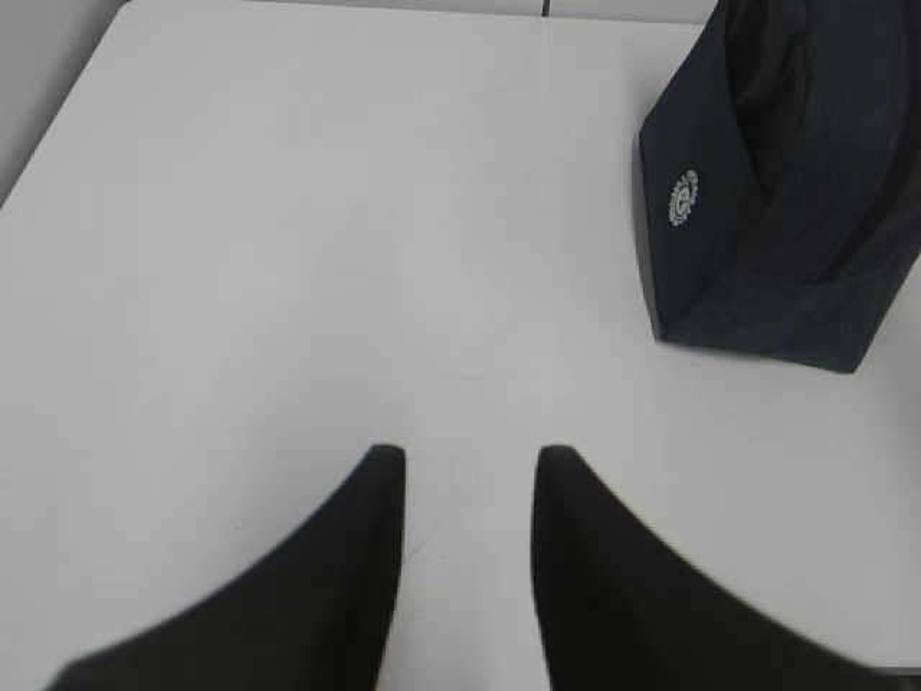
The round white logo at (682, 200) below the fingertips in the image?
no

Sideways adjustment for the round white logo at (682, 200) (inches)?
right: 5.4

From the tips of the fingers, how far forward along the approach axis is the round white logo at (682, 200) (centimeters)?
35.1

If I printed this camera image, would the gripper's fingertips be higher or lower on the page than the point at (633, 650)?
higher

